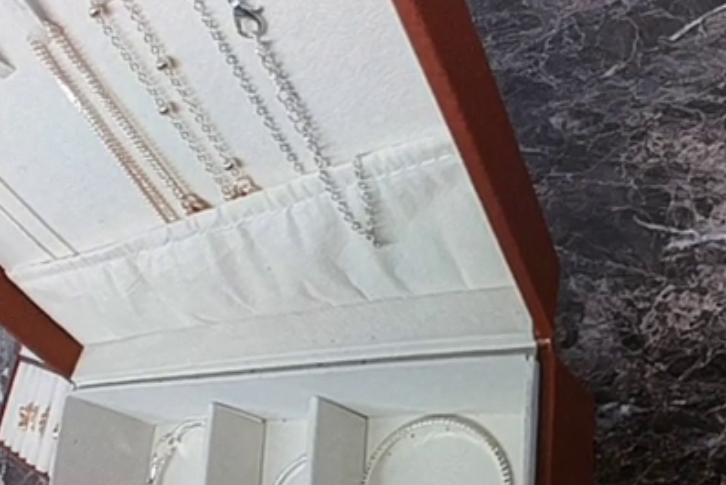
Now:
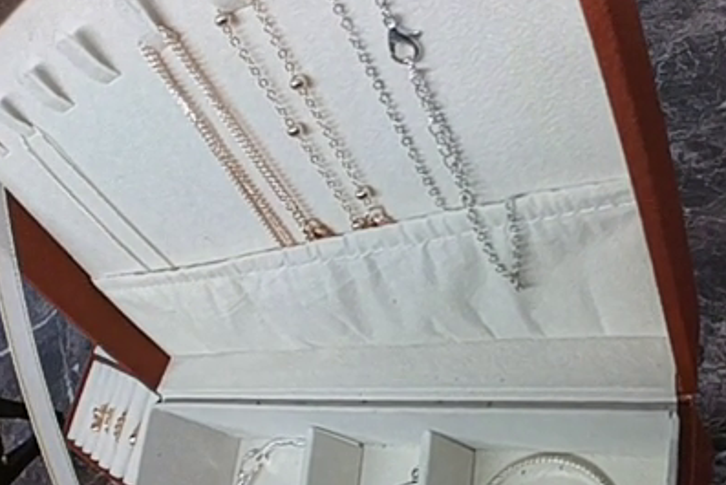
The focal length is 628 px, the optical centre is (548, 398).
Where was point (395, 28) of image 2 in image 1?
[239, 5]
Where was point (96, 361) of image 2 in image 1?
[21, 362]
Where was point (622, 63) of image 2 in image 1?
[419, 10]
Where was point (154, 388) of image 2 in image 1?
[69, 378]
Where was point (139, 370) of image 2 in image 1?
[56, 362]
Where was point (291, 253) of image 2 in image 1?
[174, 228]
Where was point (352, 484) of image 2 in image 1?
[254, 458]
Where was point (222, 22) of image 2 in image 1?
[95, 14]
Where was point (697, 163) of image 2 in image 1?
[579, 130]
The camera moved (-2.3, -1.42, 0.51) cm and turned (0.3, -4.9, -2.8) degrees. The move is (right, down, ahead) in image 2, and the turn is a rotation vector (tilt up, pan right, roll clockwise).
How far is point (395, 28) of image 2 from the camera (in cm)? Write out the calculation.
Match in image 1: (239, 5)
Lens distortion: too large to triangulate
Estimated depth ≈ 10.5 cm
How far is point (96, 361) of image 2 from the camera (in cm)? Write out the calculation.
Match in image 1: (21, 362)
Lens distortion: too large to triangulate
Estimated depth ≈ 33.5 cm
